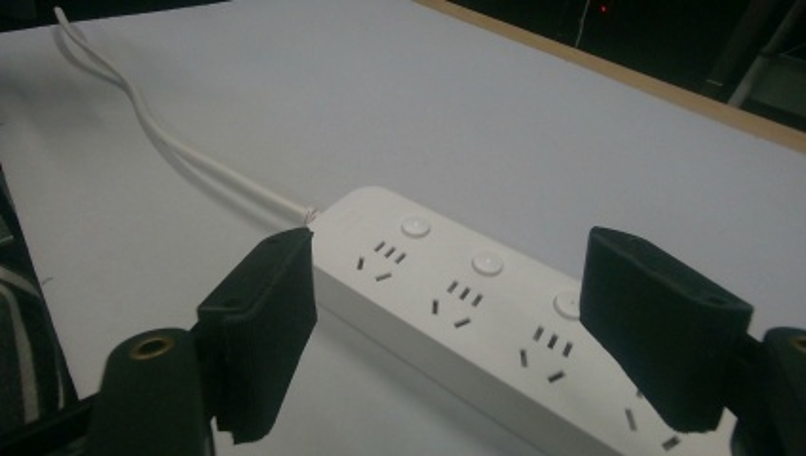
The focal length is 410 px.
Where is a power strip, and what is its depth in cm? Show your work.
Pixel: (468, 308)
Opposite edges: (476, 405), (561, 274)
Apparent span = √((561 - 476)² + (405 - 274)²) = 156 px
Real span ≈ 7.2 cm
Distance = focal length · real span / apparent span = 410 · 7.2 / 156 = 18.9 cm
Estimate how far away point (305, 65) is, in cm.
42.9
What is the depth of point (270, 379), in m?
0.07
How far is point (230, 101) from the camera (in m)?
0.36
